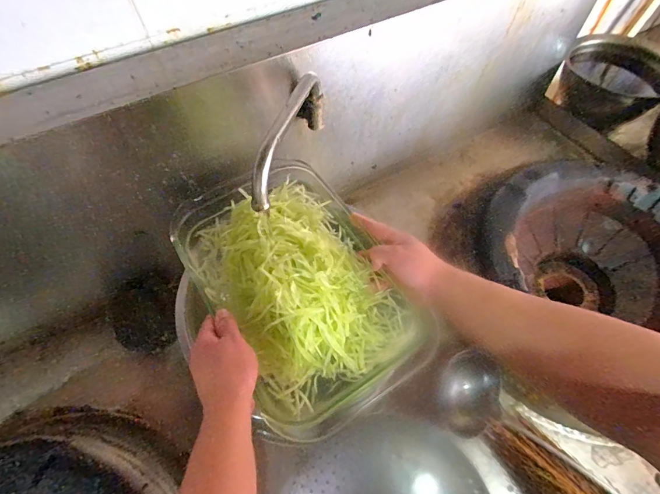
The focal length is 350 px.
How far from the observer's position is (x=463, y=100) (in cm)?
83.1

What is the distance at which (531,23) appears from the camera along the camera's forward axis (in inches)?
29.56

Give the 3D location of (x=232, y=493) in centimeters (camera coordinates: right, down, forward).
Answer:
(-8.4, 21.2, 30.5)

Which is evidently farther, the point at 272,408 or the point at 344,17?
the point at 344,17

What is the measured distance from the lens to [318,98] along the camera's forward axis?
0.530 metres

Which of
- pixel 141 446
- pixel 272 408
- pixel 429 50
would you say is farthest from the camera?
pixel 429 50

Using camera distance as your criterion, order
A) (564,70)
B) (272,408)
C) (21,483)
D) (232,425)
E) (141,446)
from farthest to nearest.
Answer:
(564,70) > (141,446) > (21,483) > (272,408) > (232,425)

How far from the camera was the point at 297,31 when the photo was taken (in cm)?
53.0

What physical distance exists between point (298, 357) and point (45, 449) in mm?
382

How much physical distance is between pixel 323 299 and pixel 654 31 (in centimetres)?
232.4

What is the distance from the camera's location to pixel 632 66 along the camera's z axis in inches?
46.30

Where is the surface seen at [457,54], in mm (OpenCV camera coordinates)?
(246, -372, 685)

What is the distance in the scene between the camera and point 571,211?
0.783 m

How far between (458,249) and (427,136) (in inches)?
12.32

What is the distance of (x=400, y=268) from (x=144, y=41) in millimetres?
472

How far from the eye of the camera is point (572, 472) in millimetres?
537

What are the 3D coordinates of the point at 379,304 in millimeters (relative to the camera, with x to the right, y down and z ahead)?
(69, 80, 489)

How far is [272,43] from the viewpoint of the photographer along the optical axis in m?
0.513

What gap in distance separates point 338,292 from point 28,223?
1.763ft

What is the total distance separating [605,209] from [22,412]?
121.4cm

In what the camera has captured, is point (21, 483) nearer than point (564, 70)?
Yes

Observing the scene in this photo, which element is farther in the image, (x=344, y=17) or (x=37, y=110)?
(x=344, y=17)

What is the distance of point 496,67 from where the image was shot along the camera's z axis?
2.633ft
